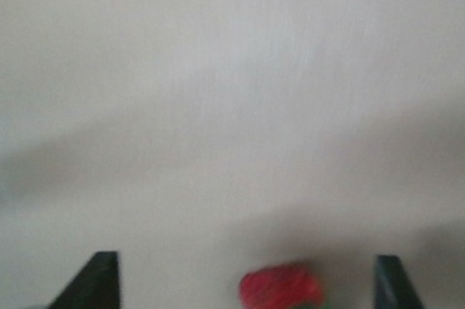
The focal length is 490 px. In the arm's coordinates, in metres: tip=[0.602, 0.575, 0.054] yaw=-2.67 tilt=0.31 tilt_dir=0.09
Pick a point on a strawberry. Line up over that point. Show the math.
Strawberry: pixel (282, 297)
Going straight down, the gripper lands at: (292, 228)
Error right in the picture: about 0.001 m
Error up in the picture: about -0.023 m
Picture right, in the arm's axes = (cos(yaw), sin(yaw)) = (cos(-2.67), sin(-2.67)) = (-0.891, -0.454)
Picture up, in the arm's axes = (-sin(yaw), cos(yaw)) = (0.454, -0.891)
Move = error right * picture right + error up * picture up = 0.001 * (-0.891, -0.454) + (-0.023) * (0.454, -0.891) = (-0.011, 0.020) m
Target = tip + move = (0.602, 0.575) + (-0.011, 0.020) = (0.591, 0.595) m
Length of the move = sqrt((-0.011)^2 + 0.020^2) = 0.023 m
Lined up before moving (within 0.02 m)? 0.023 >= 0.02, so no
